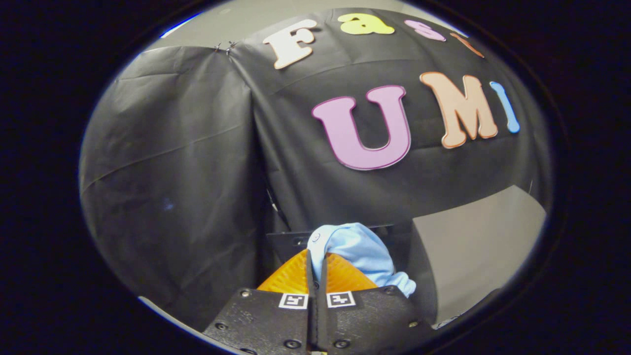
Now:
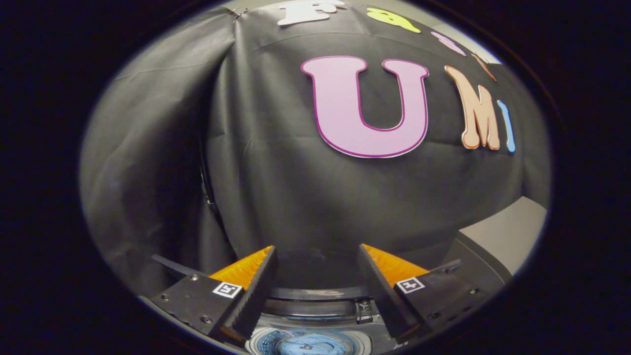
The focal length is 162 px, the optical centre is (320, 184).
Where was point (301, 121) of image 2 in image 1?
[324, 152]
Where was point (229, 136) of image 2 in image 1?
[282, 170]
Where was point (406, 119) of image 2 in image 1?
[392, 138]
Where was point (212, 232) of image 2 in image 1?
[281, 228]
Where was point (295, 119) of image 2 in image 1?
[320, 151]
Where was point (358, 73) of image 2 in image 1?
[350, 110]
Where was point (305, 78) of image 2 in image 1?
[317, 120]
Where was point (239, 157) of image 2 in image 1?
[291, 180]
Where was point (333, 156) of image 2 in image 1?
[349, 172]
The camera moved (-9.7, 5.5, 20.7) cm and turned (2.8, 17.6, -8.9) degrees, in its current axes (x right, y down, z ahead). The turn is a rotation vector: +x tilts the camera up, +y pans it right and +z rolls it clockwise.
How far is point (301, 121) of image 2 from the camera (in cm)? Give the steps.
Match in image 1: (324, 152)
Lens distortion: too large to triangulate
Depth ≈ 34.0 cm
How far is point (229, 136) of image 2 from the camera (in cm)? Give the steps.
Match in image 1: (282, 170)
Lens distortion: too large to triangulate
Depth ≈ 32.1 cm
